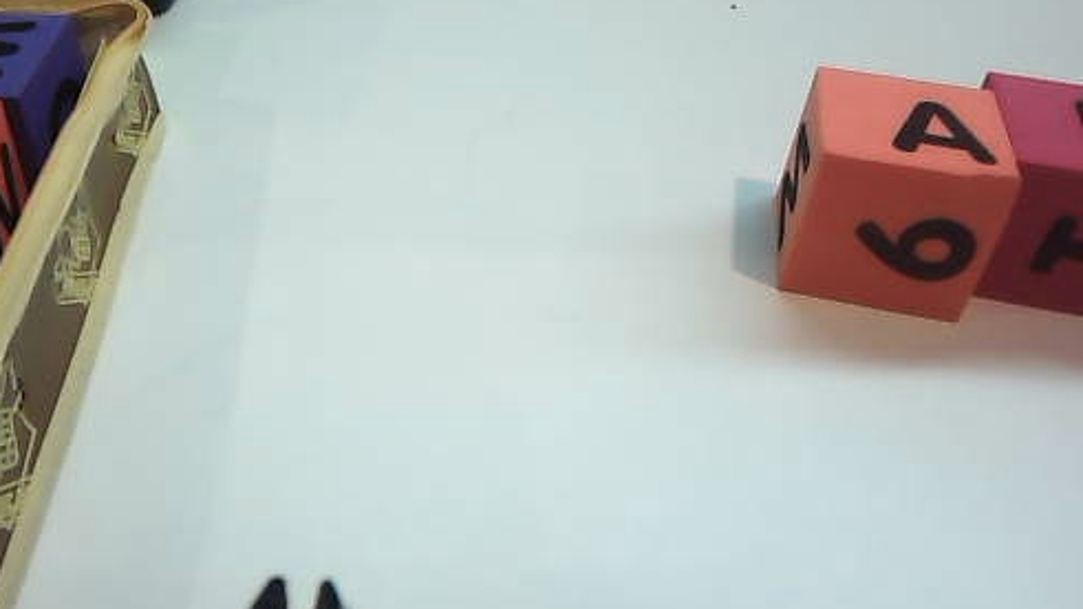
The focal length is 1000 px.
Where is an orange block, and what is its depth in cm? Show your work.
Location: (898, 184)
Edges: (876, 305), (919, 82)
Span in the image = √((919 - 876)² + (305 - 82)²) = 227 px
Physical span ≈ 6.8 cm
Distance from the camera = focal length · physical span / span in the image = 1000 · 6.8 / 227 = 30.0 cm
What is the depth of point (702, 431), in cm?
26.2
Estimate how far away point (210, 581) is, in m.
0.23
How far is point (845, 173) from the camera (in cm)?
27.8
